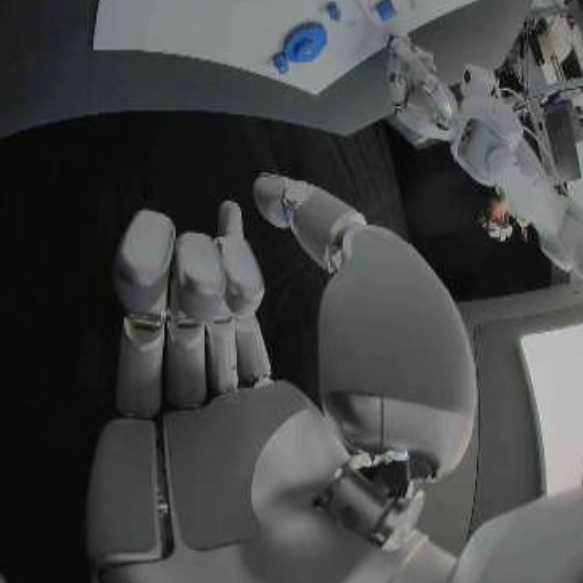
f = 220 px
Query: Judging from the image, how far is the surface at (264, 28) from the surface at (326, 108)? In centimetres, please. Digits only.
Result: 34.3
Query: From this vantage point, how far off is the surface at (208, 20)? In centimetres, please. Digits only.
Result: 13.5
Query: I'd like the distance from the camera to the surface at (326, 108). In centimetres, please. Digits only.
Result: 46.9
Query: Guess how far the surface at (347, 66) is from the lens. In centimetres, please. Digits only.
Result: 29.9
Query: How far from the surface at (239, 66) is the surface at (208, 20)? In centimetres, please. Digits only.
Result: 9.5
